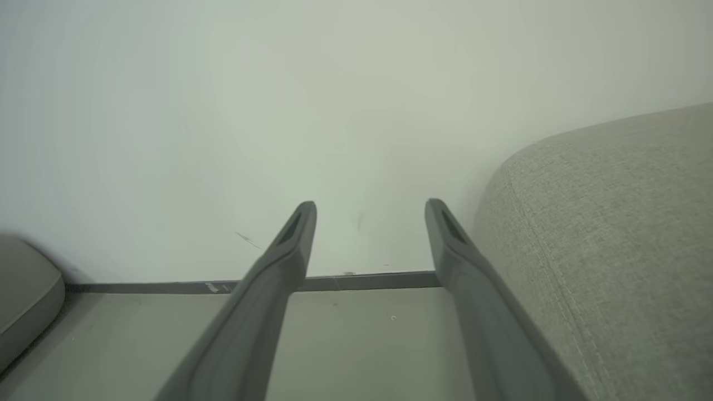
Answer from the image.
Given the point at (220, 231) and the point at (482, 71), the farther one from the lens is the point at (220, 231).
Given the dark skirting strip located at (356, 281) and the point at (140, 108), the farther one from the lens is the dark skirting strip located at (356, 281).
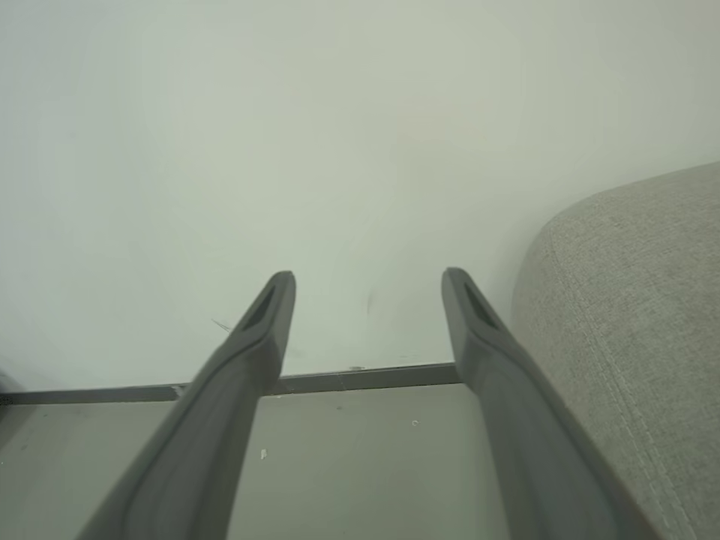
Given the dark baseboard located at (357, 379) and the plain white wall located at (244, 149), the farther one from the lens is the dark baseboard.
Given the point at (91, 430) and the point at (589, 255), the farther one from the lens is the point at (91, 430).
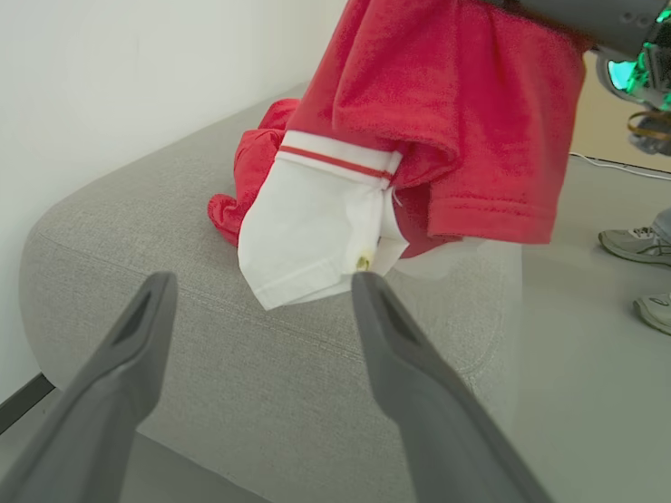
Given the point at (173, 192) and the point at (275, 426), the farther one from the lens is the point at (173, 192).
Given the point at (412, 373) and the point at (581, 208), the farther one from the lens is the point at (581, 208).
